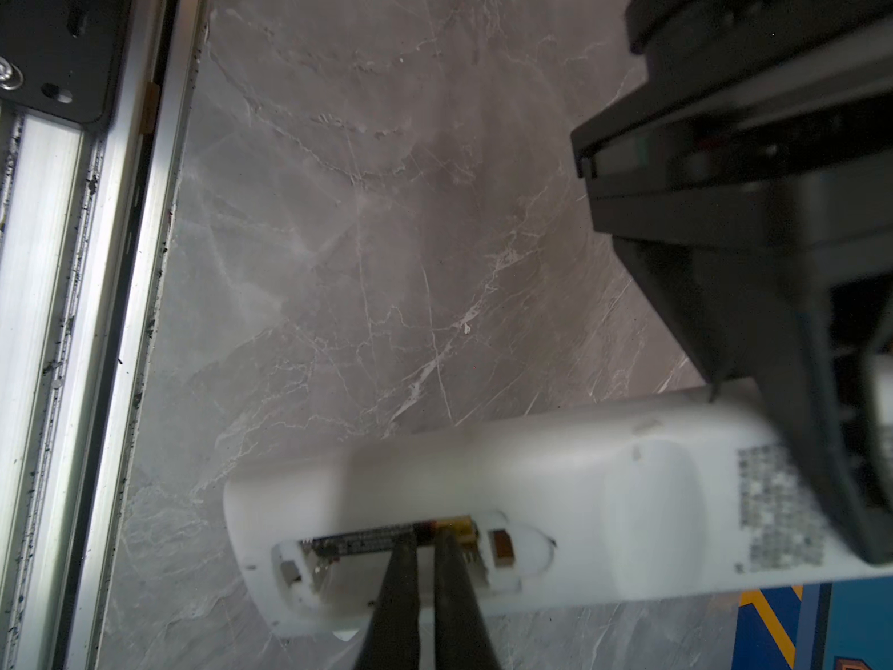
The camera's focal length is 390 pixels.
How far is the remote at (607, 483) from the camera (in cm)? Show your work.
Physical size ~ 4.5 cm
Edge pixels: (599, 404), (619, 601)
Size in the image = sqrt((619 - 599)**2 + (601 - 404)**2) = 198 px
Depth = focal length * physical size / size in the image = 390 * 4.5 / 198 = 8.9 cm
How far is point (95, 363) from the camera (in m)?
0.20
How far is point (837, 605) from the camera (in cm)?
46.8
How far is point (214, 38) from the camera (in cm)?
21.4
